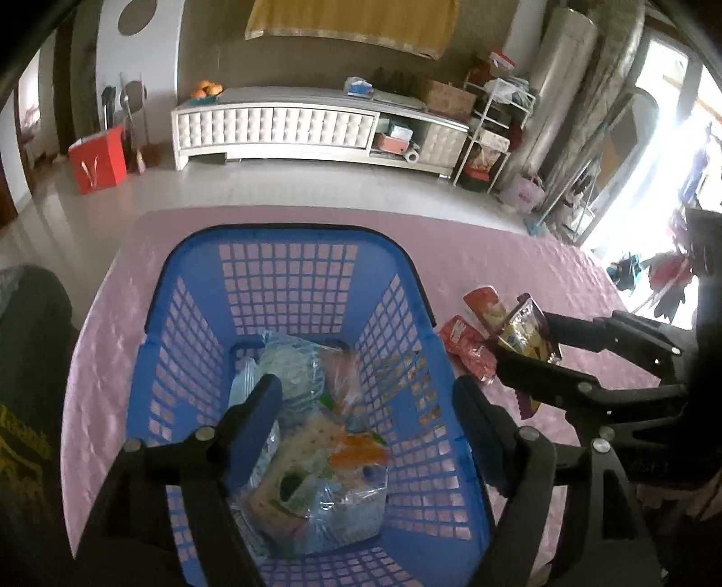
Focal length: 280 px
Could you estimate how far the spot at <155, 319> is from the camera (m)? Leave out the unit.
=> 0.128
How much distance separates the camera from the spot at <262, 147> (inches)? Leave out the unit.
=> 49.0
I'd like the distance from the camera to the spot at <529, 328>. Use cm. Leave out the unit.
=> 13.0
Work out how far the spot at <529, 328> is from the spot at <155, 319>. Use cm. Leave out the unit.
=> 21.0
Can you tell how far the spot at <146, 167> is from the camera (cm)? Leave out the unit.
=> 115.0
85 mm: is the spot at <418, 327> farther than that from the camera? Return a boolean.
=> true
